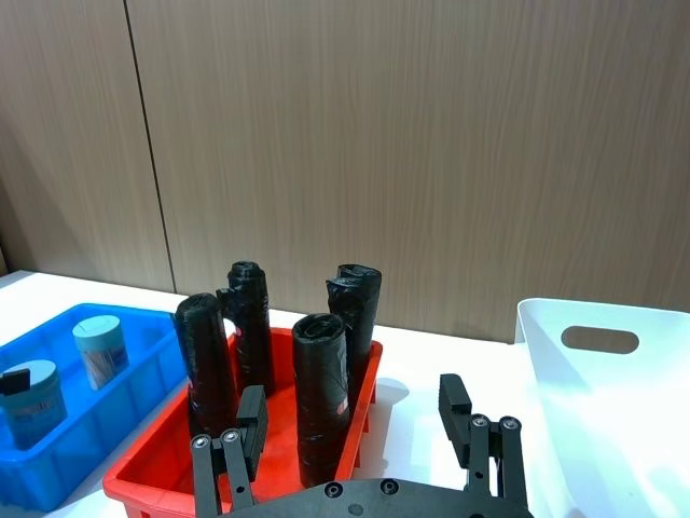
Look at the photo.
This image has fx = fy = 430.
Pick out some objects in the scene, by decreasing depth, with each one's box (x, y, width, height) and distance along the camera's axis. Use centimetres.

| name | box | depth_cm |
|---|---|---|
| round container | [72, 315, 56, 75] | 47.7 |
| white plastic bin | [515, 299, 175, 219] | 44.5 |
| black plastic bag roll | [219, 261, 56, 135] | 44.5 |
| black plastic bag roll | [327, 264, 55, 142] | 42.1 |
| round container | [0, 360, 67, 90] | 39.5 |
| black plastic bag roll | [174, 294, 63, 143] | 35.7 |
| red plastic bin | [104, 328, 279, 190] | 35.2 |
| blue plastic bin | [0, 304, 185, 208] | 34.2 |
| black plastic bag roll | [292, 314, 57, 174] | 31.4 |

